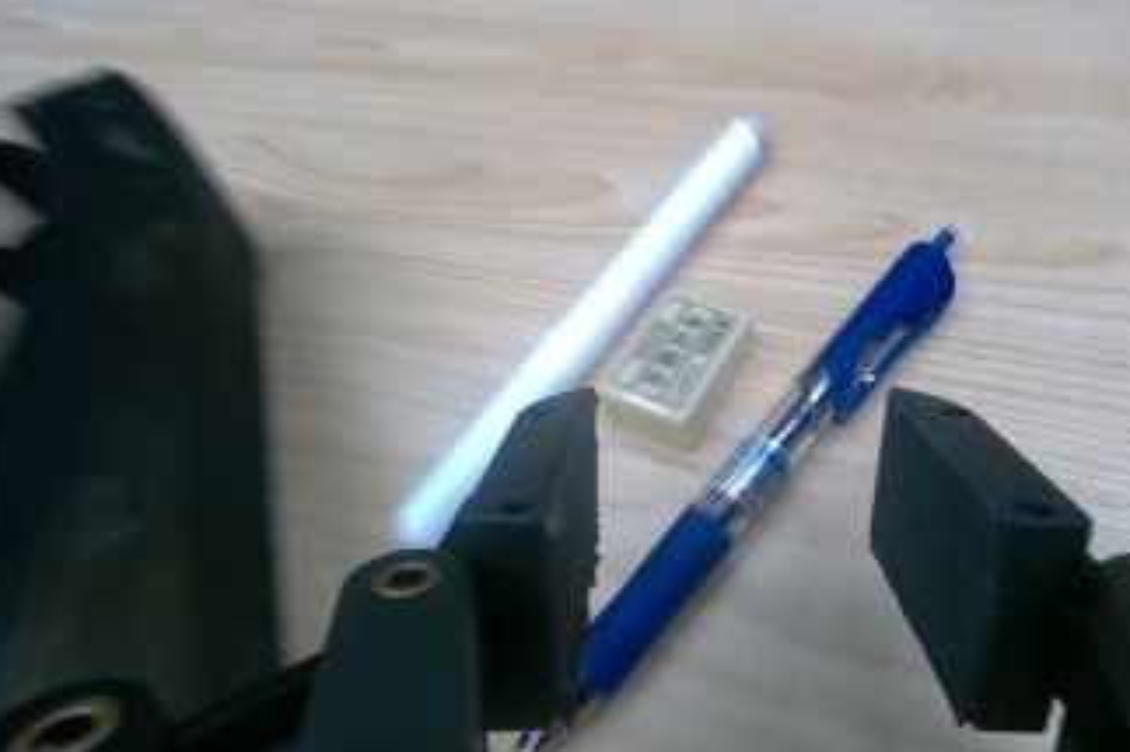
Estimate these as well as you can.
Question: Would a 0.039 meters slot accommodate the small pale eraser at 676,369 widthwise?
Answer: yep

